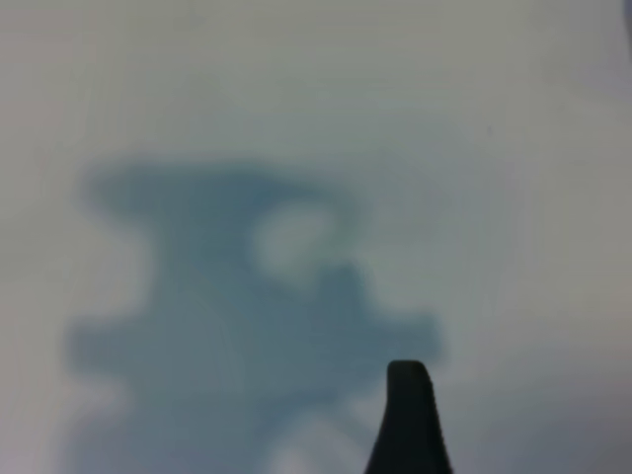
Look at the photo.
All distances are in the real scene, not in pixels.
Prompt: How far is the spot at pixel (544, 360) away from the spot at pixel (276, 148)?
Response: ~18.1 cm.

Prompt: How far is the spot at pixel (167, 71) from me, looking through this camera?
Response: ~30.1 cm.

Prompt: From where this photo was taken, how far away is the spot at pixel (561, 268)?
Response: ~27.3 cm.

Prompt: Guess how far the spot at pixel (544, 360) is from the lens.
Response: ~26.2 cm.

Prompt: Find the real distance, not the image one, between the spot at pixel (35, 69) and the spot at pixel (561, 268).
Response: ~31.8 cm.

